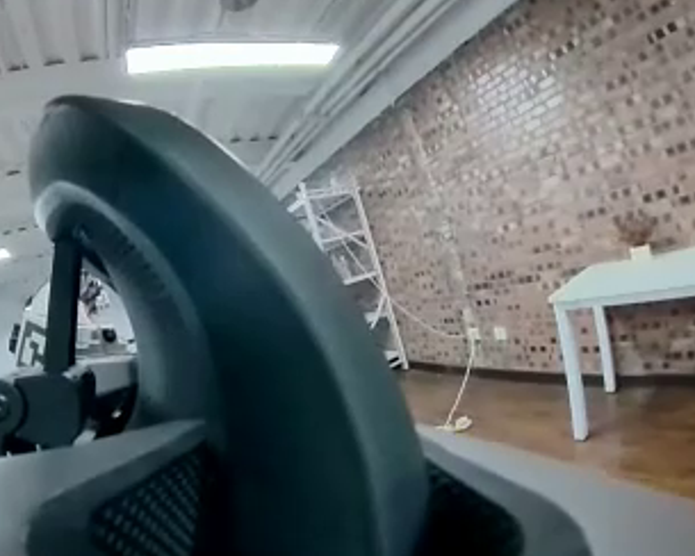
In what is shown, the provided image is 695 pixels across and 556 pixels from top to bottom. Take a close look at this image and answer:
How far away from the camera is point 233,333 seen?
79 millimetres

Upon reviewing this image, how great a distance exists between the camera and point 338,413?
0.071 m

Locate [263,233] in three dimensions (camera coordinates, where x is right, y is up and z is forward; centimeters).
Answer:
(-1.9, 1.0, 7.4)

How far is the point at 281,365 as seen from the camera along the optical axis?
0.075 meters

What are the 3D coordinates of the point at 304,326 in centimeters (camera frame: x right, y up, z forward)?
(-0.9, -1.0, 7.1)

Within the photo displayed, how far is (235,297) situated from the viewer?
0.250 ft

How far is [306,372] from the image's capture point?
7.2 cm

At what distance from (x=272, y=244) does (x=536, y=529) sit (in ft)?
0.258

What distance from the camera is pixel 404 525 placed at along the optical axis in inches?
2.83

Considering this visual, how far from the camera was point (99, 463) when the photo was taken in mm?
63

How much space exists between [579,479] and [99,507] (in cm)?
10.1

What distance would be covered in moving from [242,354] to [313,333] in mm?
20

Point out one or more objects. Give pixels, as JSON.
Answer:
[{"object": "desk", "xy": [652, 276]}]

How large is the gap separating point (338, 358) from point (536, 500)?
0.170ft

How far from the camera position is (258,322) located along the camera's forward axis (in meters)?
0.075
